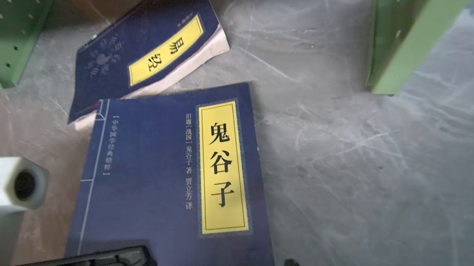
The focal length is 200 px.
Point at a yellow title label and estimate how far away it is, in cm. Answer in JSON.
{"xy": [169, 51], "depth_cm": 21.1}
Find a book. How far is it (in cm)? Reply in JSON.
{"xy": [172, 195], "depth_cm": 14.4}
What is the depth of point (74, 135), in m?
0.25
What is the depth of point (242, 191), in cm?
13.5
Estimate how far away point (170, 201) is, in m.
0.14
